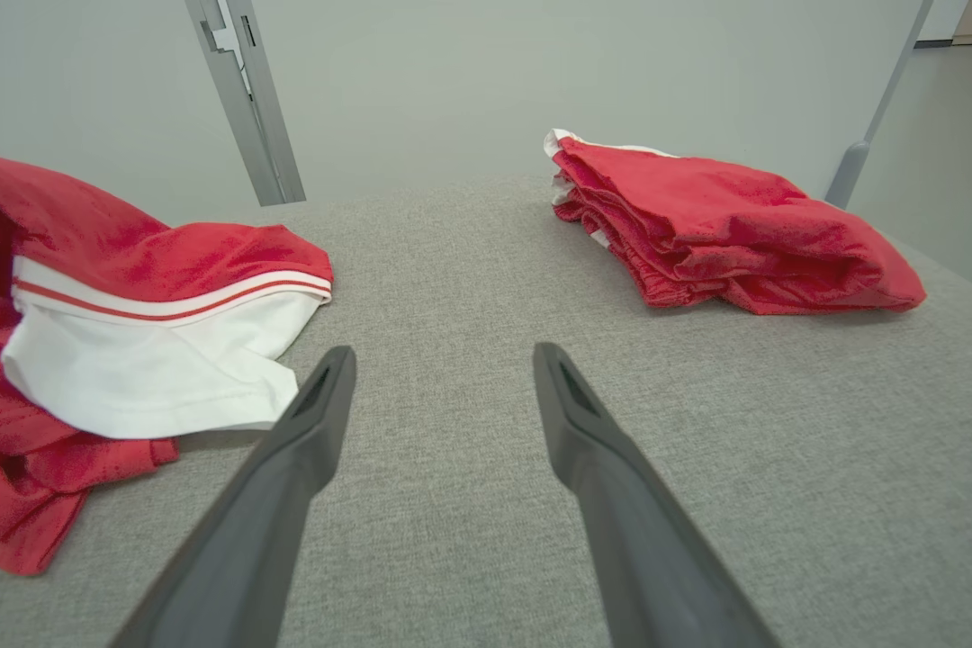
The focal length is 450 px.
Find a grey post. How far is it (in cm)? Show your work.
Location: (247, 100)
Endpoints: (223, 107), (274, 91)
Size in pixels = √((274 - 223)² + (107 - 91)²) = 53 px
Real size ≈ 7.7 cm
Depth = focal length × real size / size in pixels = 450 × 7.7 / 53 = 65.4 cm
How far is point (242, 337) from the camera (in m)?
0.23
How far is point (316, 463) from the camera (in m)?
0.08
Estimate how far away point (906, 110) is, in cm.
67.8
